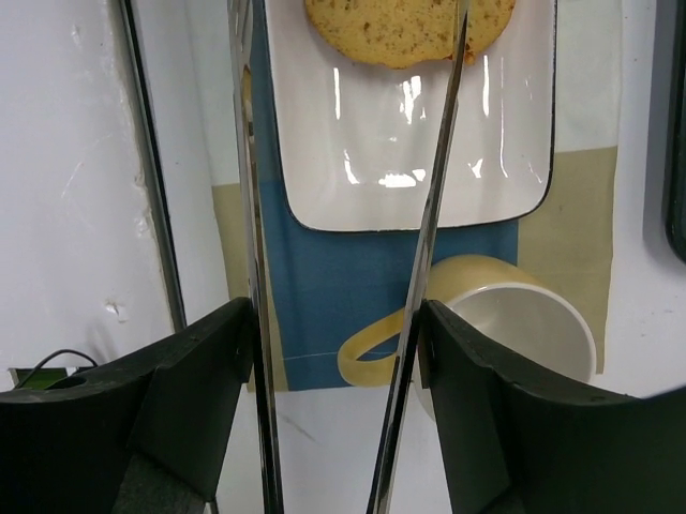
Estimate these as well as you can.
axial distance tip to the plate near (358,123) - 135 millimetres.
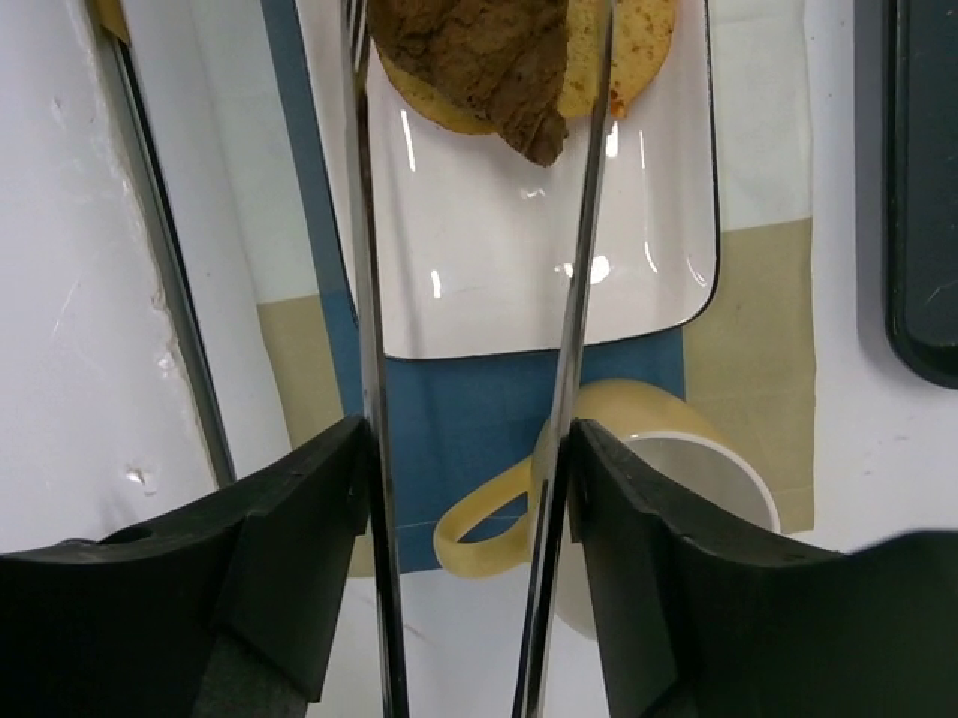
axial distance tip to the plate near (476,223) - 121 millimetres.
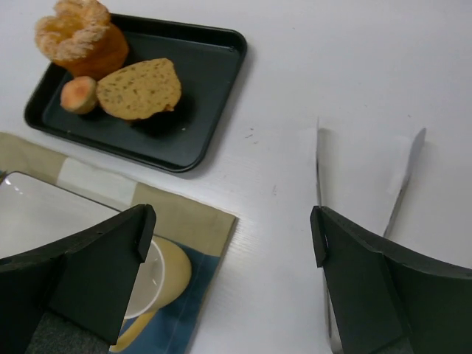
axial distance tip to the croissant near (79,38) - 352 millimetres.
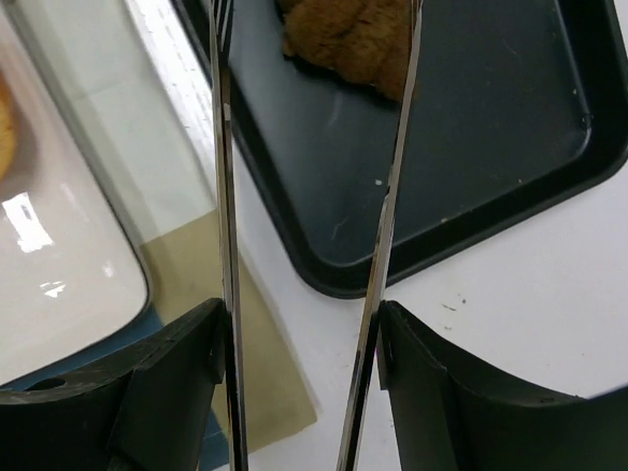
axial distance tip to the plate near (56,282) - 51 millimetres.
